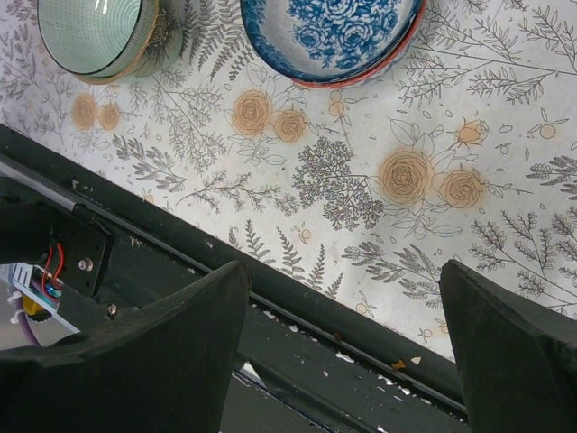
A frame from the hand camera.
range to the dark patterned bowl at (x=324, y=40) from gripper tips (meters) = 0.197
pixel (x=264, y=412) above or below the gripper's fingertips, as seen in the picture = below
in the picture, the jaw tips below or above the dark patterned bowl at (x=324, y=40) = below
